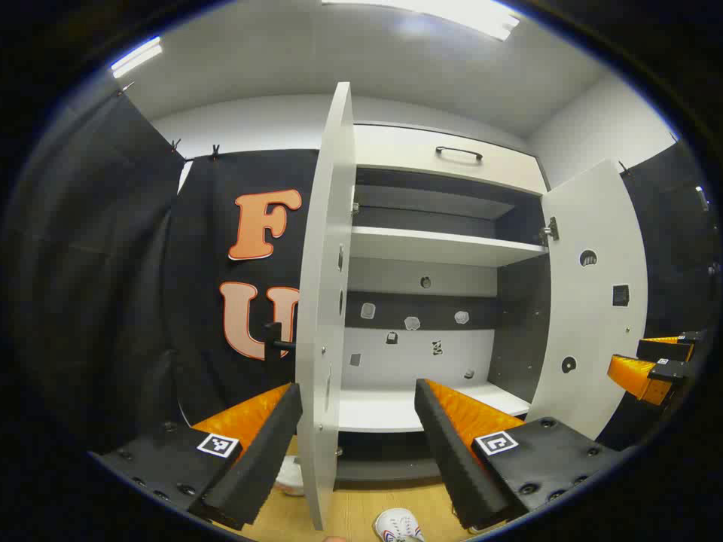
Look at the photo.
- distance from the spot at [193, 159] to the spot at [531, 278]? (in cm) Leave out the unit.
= 142.0
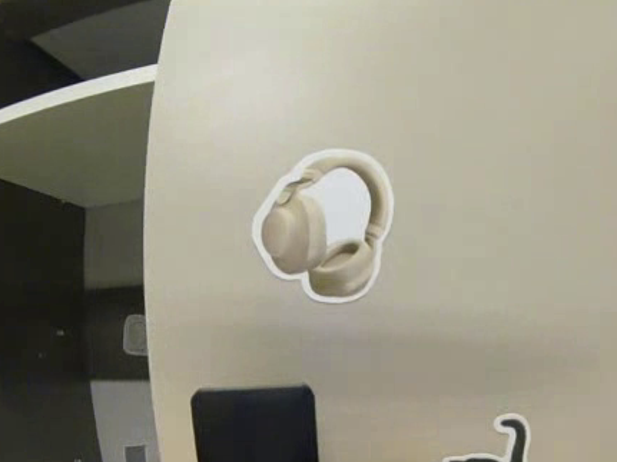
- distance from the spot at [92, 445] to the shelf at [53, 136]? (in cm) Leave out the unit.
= 41.4
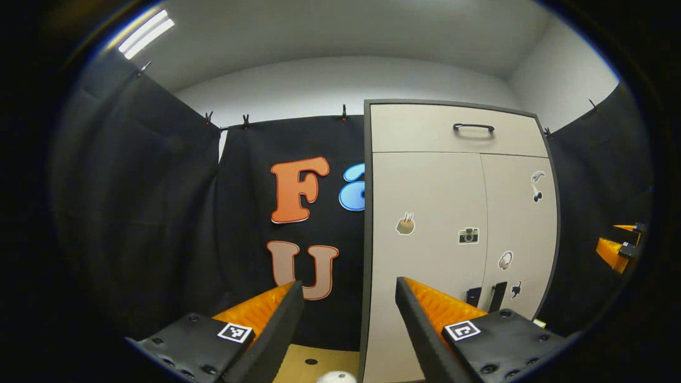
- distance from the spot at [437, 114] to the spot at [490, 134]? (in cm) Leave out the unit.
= 15.5
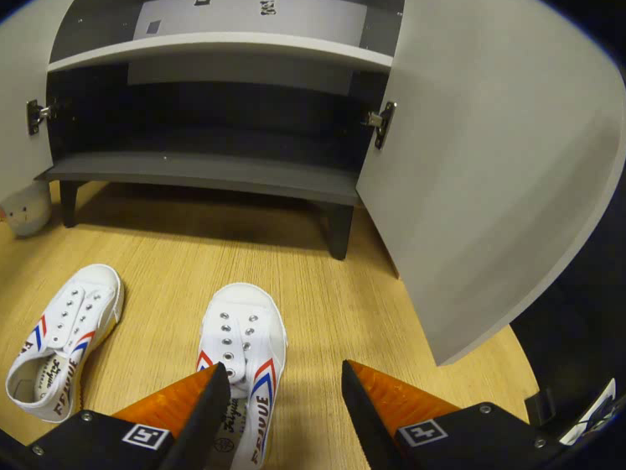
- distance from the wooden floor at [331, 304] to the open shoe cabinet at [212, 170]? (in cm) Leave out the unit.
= 26.7
